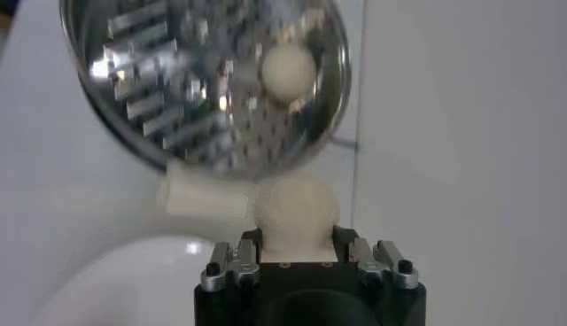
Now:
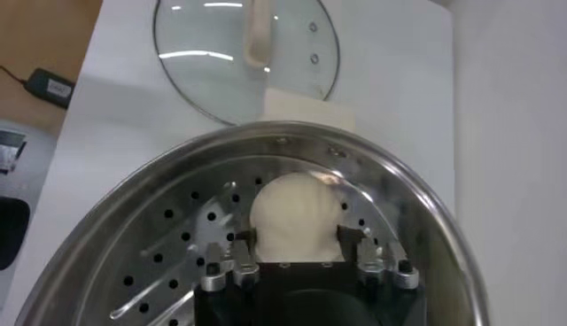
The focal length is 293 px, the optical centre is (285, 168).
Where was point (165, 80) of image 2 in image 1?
out of view
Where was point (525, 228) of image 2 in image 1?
[398, 81]
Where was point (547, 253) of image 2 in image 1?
[408, 93]
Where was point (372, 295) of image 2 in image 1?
on the gripper
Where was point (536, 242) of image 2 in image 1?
[403, 88]
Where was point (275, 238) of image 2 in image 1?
moved
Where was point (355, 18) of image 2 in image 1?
out of view
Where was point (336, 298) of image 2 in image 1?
on the gripper
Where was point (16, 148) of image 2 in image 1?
out of view
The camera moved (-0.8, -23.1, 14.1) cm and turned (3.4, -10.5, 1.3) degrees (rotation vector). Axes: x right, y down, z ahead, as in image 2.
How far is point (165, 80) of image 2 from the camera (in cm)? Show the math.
In image 1: out of view, so can't triangulate
Estimated depth ≈ 39.9 cm
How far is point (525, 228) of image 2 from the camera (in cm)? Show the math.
In image 1: (398, 81)
Lens distortion: small
With the camera's turn undone = (398, 81) rotated by (-3.4, 10.5, -1.3) degrees = (460, 89)
Shift in y = 89 - 228 = -139 px
Pixels from centre = 89 - 168 = -79 px
Depth = (focal length * move down - pixels from centre * move ahead) / shift = (293 * (-23.1) - (-79) * 14.1) / (-139) = (-6768.3 - (-1113.9)) / (-139) = -5654.4 / (-139) = 40.7 cm
